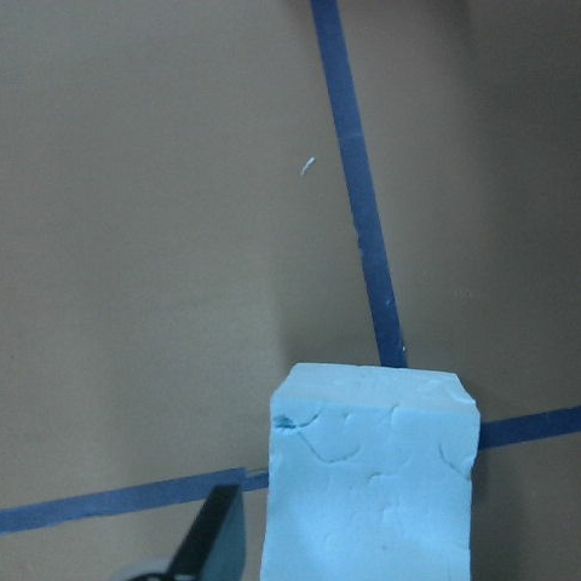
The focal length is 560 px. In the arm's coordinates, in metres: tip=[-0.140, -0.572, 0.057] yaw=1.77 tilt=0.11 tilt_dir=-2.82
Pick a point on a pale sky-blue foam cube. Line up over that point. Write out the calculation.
Pale sky-blue foam cube: at (372, 479)
Spot straight below the gripper: (411, 494)
Gap right in the picture ~ -0.011 m
Gap up in the picture ~ 0.006 m
Picture right, in the arm's axes = (cos(yaw), sin(yaw)) = (cos(1.77), sin(1.77)) = (-0.198, 0.980)
Picture up, in the arm's axes = (-sin(yaw), cos(yaw)) = (-0.980, -0.198)
Move = gap right * picture right + gap up * picture up = -0.011 * (-0.198, 0.980) + 0.006 * (-0.980, -0.198) = (-0.004, -0.012) m
Goal = tip + move = (-0.140, -0.572) + (-0.004, -0.012) = (-0.144, -0.584) m
Length of the move = sqrt((-0.004)**2 + (-0.012)**2) = 0.013 m
Lined up to begin with (within 0.02 m)? 0.013 < 0.02, so yes
